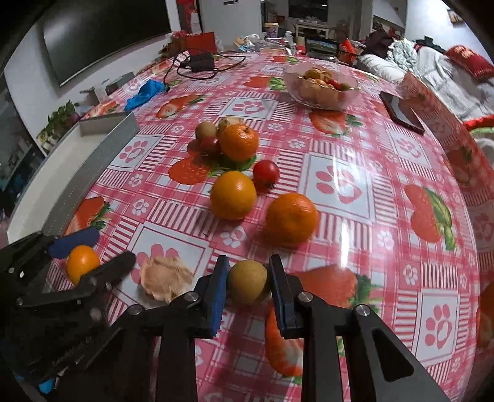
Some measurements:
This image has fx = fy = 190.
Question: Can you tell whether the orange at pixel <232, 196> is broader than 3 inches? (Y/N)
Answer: N

